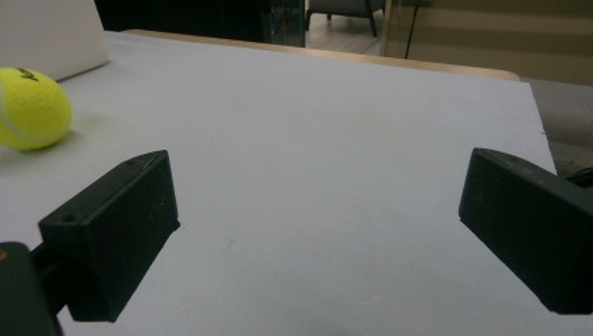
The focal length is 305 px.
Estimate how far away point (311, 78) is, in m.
0.375
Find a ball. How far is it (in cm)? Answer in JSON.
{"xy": [32, 108], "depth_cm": 23.4}
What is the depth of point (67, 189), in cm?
21.9
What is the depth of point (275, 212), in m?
0.194
